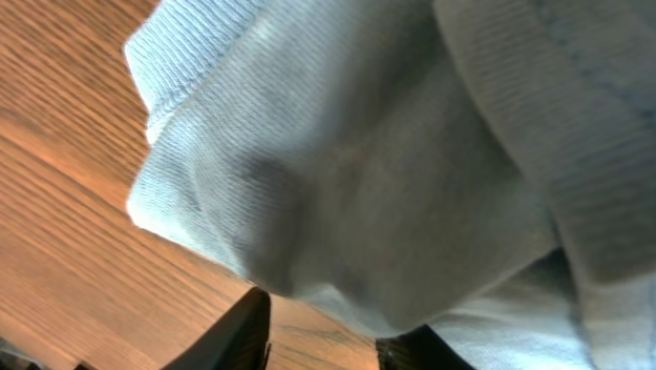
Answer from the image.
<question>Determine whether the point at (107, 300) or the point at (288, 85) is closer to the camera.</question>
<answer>the point at (288, 85)</answer>
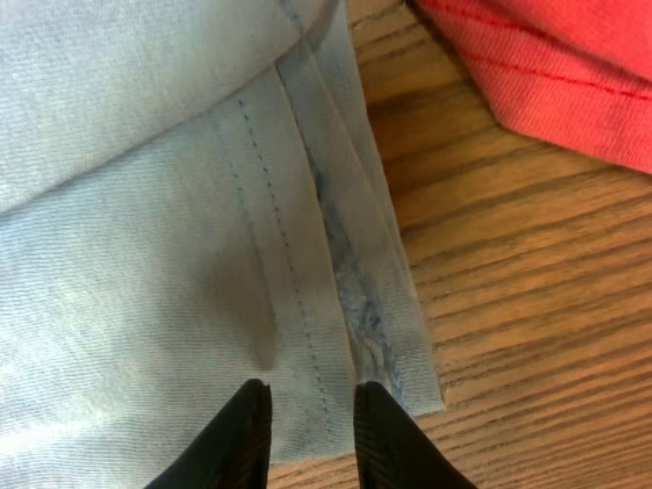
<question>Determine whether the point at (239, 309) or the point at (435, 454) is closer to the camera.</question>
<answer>the point at (435, 454)</answer>
